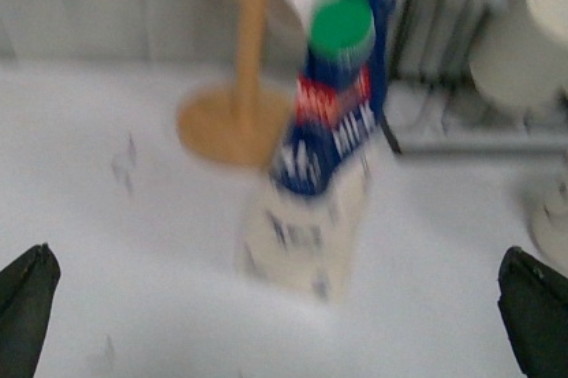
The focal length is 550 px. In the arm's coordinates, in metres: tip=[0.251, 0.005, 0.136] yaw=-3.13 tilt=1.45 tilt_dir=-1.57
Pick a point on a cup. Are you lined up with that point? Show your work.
Cup: pixel (561, 22)
Spot straight below the gripper: below the picture
Error right in the picture ≈ 0.253 m
Error up in the picture ≈ 0.302 m
Picture right, in the arm's axes = (cos(yaw), sin(yaw)) = (cos(-3.13), sin(-3.13)) = (-1.000, -0.012)
Picture up, in the arm's axes = (-sin(yaw), cos(yaw)) = (0.012, -1.000)
Move = error right * picture right + error up * picture up = 0.253 * (-1.000, -0.012) + 0.302 * (0.012, -1.000) = (-0.249, -0.305) m
Target = tip + move = (0.251, 0.005) + (-0.249, -0.305) = (0.002, -0.300) m
Length of the move = sqrt((-0.249)^2 + (-0.305)^2) = 0.394 m
Lined up (within 0.02 m)? 0.394 >= 0.02, so no
